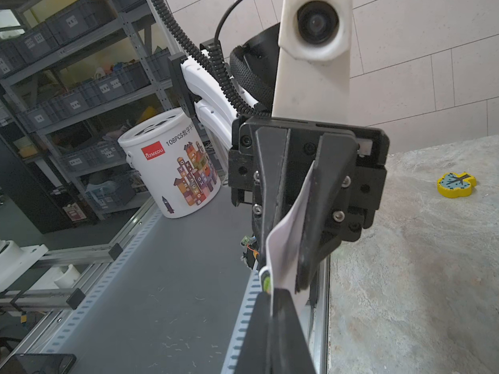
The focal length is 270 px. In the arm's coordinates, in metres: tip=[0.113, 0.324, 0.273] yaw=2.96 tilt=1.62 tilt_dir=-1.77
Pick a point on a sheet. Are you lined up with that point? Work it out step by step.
Sheet: at (289, 228)
Where the gripper would land if lowered vertically: below the image
Gap right in the image ≈ 0.011 m
Gap up in the image ≈ 0.025 m
Image right, in the arm's axes = (cos(yaw), sin(yaw)) = (cos(2.96), sin(2.96)) = (-0.984, 0.181)
Image up, in the arm's axes = (-sin(yaw), cos(yaw)) = (-0.181, -0.984)
Move = gap right * image right + gap up * image up = 0.011 * (-0.984, 0.181) + 0.025 * (-0.181, -0.984) = (-0.015, -0.023) m
New position = tip + move = (0.113, 0.324) + (-0.015, -0.023) = (0.098, 0.301) m
Length of the move = sqrt((-0.015)^2 + (-0.023)^2) = 0.027 m
Lined up (within 0.02 m)? 0.027 >= 0.02, so no
